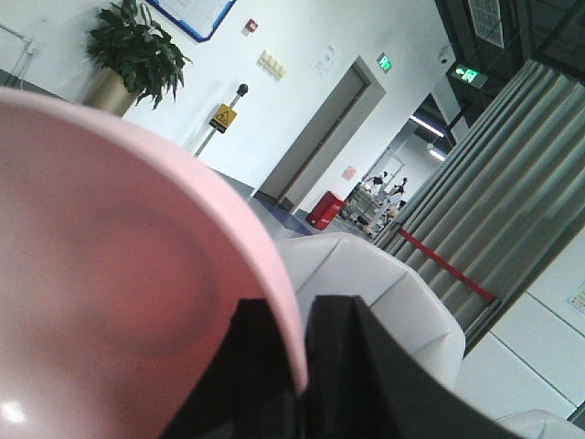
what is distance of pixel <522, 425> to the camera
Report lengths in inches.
30

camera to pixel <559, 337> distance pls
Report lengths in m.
2.55

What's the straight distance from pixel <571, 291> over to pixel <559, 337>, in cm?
27

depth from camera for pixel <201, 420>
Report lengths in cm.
8

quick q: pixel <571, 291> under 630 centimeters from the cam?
Yes.

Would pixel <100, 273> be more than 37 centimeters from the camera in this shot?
No.

